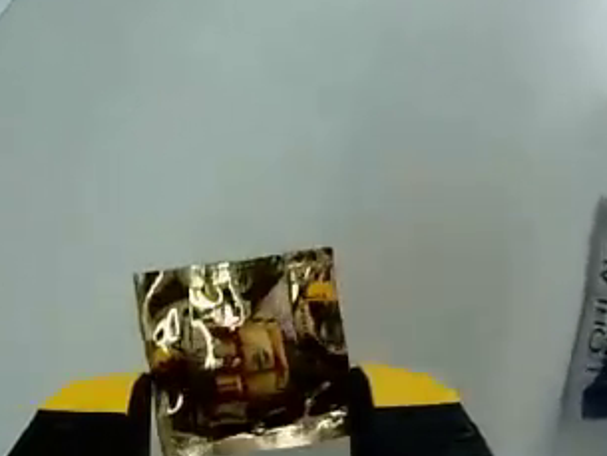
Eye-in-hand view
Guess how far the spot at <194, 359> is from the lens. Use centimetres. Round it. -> ~12 centimetres
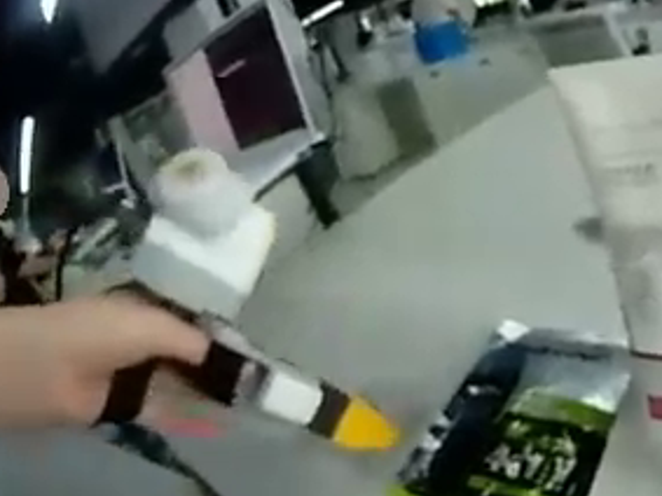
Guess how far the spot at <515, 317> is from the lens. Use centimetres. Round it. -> ~36 centimetres
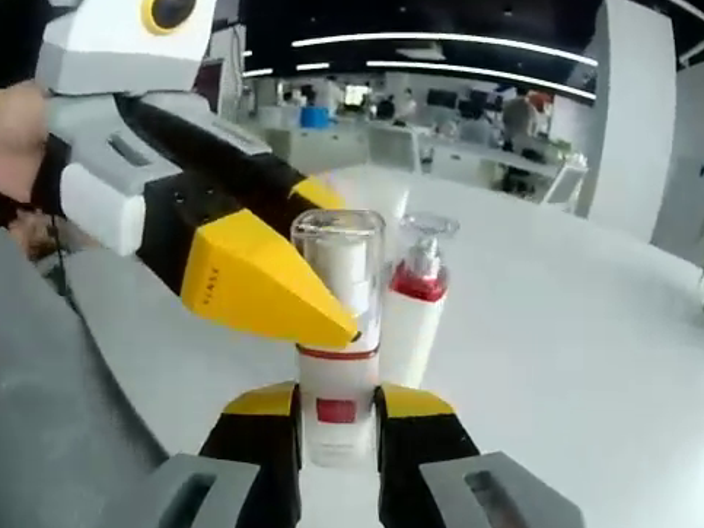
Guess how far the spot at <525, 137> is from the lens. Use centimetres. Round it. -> ~303 centimetres
